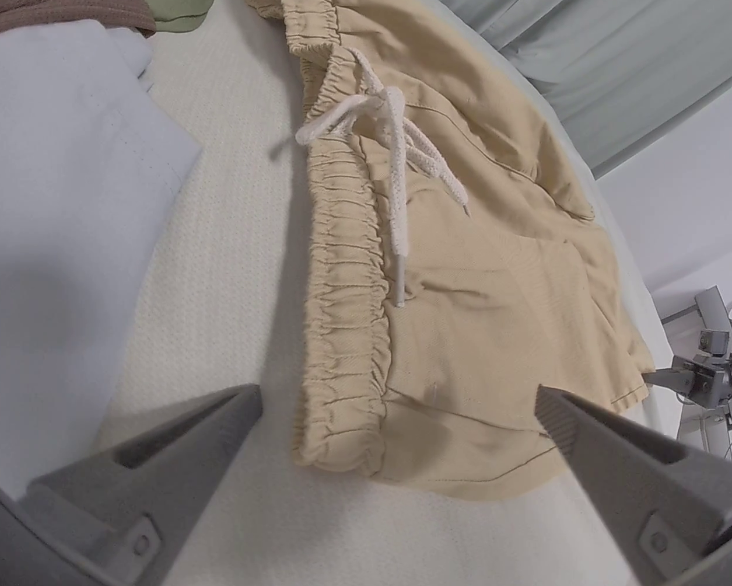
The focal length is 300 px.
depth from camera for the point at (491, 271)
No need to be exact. That's 15 cm.
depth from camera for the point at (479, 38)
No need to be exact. That's 77 cm.
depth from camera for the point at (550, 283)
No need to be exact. That's 22 cm.
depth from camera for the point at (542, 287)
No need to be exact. That's 21 cm.
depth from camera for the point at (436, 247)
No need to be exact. That's 13 cm.
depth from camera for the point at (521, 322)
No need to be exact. That's 16 cm.
